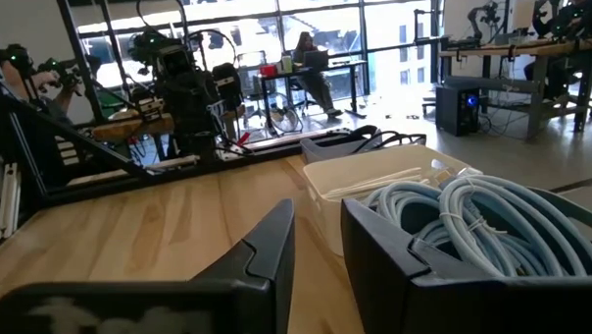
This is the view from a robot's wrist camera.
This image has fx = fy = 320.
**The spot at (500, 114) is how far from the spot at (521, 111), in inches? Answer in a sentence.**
The distance of the spot at (521, 111) from the spot at (500, 114) is about 12.0 in.

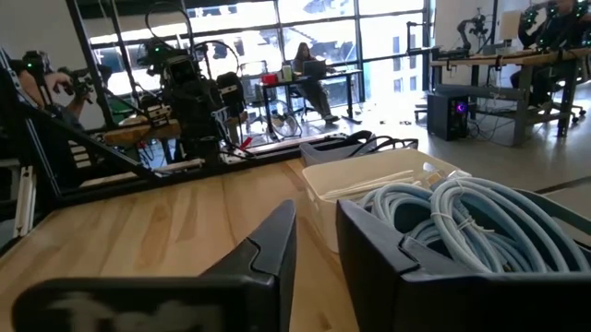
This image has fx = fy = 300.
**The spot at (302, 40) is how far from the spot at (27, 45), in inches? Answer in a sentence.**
The distance of the spot at (27, 45) from the spot at (302, 40) is about 124.9 in.

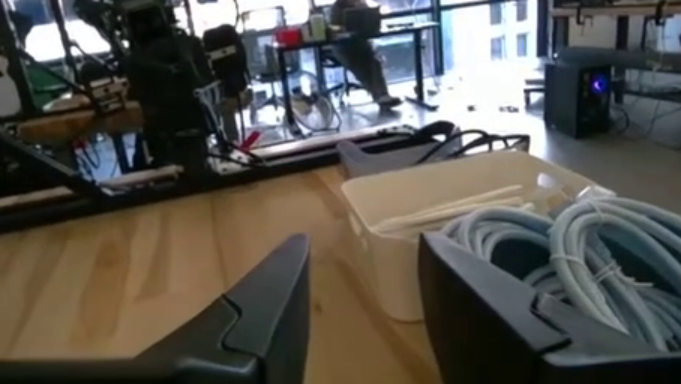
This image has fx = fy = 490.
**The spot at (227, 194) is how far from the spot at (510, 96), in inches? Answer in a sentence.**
The distance of the spot at (510, 96) from the spot at (227, 194) is about 152.5 in.

